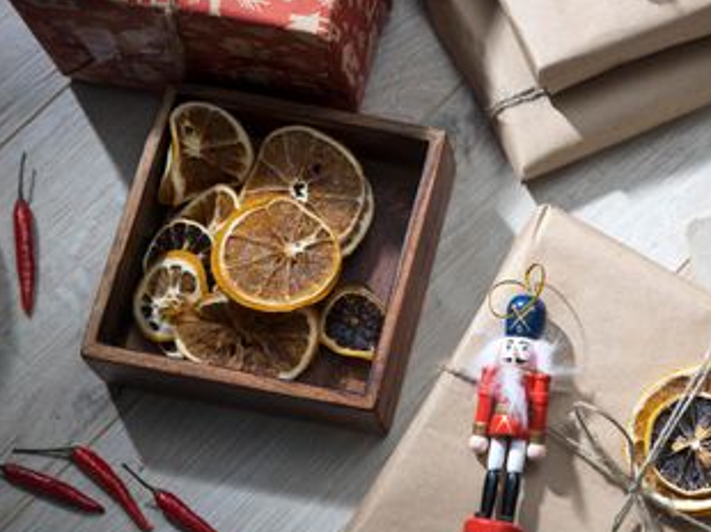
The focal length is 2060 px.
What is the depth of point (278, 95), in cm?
99.8
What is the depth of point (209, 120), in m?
0.973
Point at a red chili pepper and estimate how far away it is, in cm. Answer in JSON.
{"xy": [26, 244], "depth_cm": 101.0}
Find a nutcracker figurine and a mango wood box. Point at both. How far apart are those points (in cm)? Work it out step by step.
Nutcracker figurine: pixel (510, 418), depth ≈ 88.9 cm
Mango wood box: pixel (372, 262), depth ≈ 99.4 cm
Difference across the image ≈ 9.3 cm
Depth difference = 99.4 - 88.9 = 10.5 cm
Straight-line distance = sqrt(difference across the image^2 + depth difference^2) = sqrt(9.3^2 + 10.5^2) = 14.0 cm
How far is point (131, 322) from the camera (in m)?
0.975
